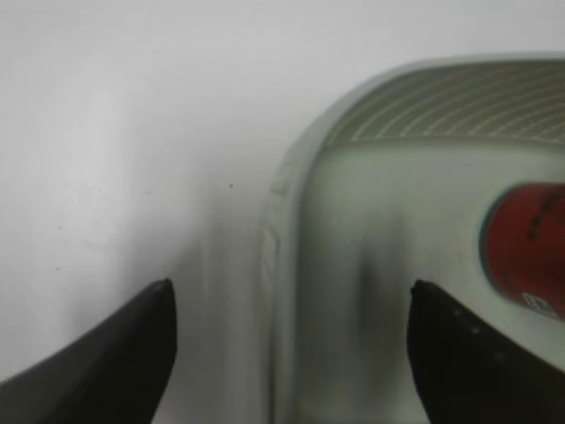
Tell me if the cola near (526, 247) is further right than the fingers. Yes or no?
=> yes
Say the depth of the cola near (526, 247).
=> 17.1cm
